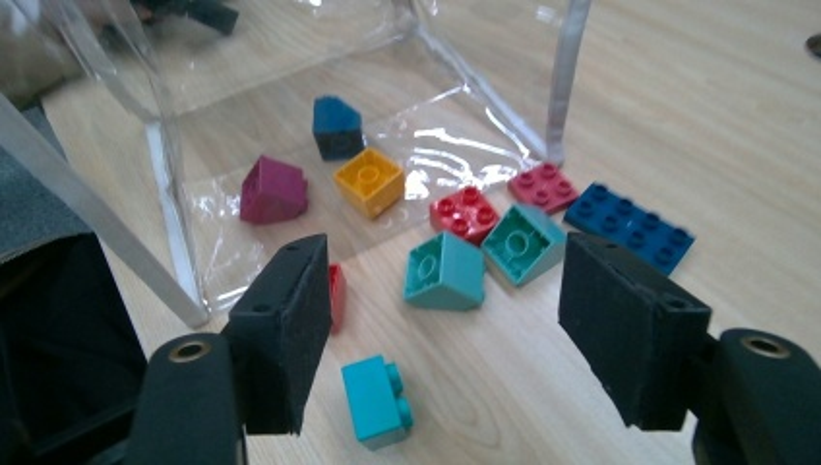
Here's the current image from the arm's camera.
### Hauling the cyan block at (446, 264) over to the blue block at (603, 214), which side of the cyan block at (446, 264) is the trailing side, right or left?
left

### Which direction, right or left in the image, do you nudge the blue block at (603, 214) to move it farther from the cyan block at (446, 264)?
right

